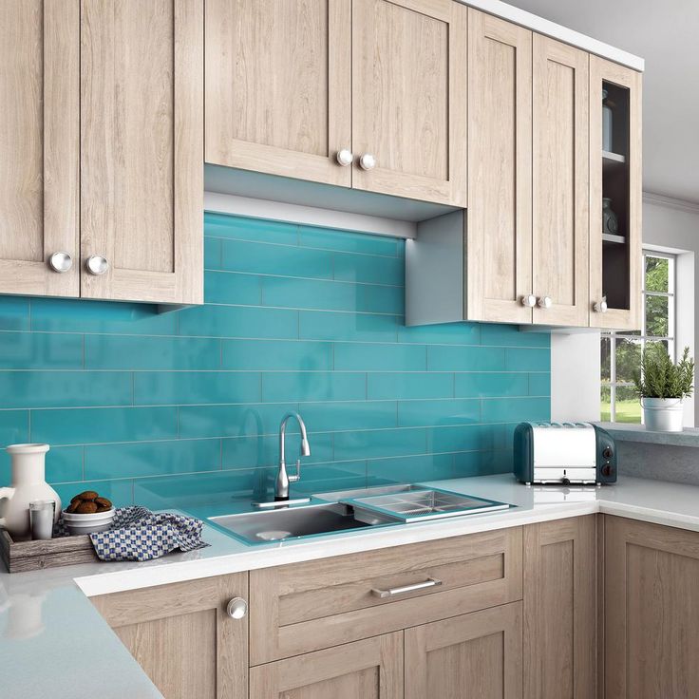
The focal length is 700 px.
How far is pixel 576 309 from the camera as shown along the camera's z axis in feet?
8.34

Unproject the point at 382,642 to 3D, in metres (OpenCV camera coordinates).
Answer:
(0.09, 0.77, 1.82)

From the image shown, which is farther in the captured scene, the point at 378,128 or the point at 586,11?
the point at 586,11

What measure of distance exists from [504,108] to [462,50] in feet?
0.80

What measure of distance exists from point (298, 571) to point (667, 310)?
14.5 ft

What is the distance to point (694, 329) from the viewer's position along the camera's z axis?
5211 mm

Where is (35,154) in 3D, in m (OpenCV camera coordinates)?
(-0.71, -0.44, 1.58)

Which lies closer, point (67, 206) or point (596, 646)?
point (67, 206)

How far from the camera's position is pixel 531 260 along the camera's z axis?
7.95 ft

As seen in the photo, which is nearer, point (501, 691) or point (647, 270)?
point (501, 691)

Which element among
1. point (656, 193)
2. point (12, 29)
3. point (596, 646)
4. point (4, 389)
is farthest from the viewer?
point (656, 193)

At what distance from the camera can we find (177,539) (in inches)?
62.4

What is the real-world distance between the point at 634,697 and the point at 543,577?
487 millimetres

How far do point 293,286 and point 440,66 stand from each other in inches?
33.3

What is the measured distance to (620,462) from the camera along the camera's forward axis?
2836 millimetres

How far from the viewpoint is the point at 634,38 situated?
2.77 meters

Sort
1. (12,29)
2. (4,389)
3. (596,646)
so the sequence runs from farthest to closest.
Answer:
(596,646)
(4,389)
(12,29)

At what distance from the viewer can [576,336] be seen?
310cm

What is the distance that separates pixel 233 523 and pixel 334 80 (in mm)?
1319

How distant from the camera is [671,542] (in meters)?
2.07

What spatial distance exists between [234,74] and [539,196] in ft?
3.80

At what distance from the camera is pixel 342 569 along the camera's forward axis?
1.77m

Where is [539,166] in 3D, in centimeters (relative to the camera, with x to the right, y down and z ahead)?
(67, -64, 245)
